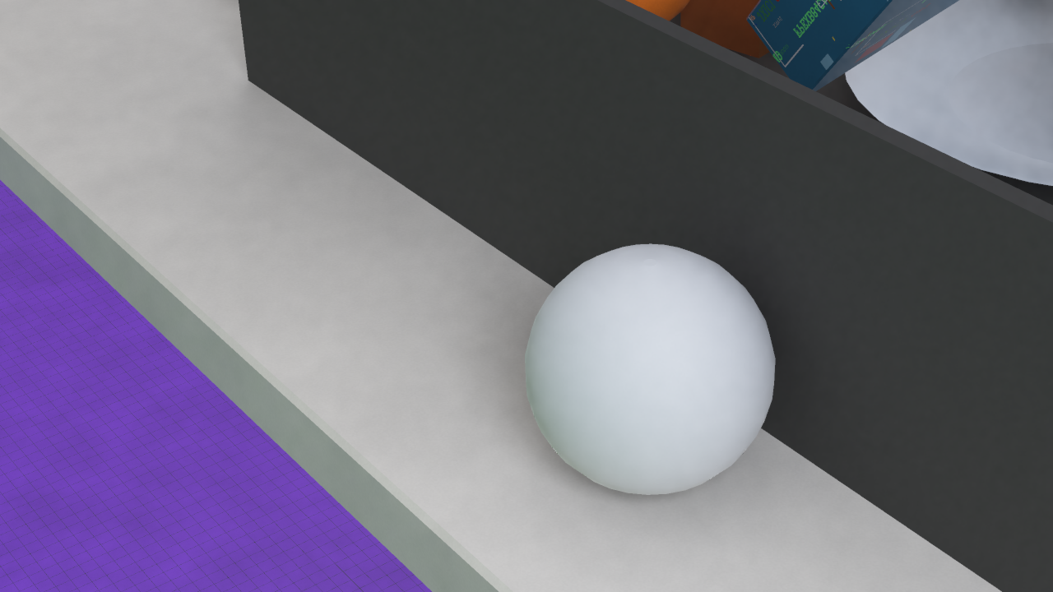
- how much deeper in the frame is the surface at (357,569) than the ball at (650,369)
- 982 mm
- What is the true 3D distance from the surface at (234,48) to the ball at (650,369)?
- 393 mm
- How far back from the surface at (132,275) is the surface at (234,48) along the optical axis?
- 143 mm
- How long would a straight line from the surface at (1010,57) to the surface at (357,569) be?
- 847 mm
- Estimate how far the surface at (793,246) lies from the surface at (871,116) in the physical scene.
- 236 mm
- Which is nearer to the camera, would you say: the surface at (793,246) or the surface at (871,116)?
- the surface at (793,246)
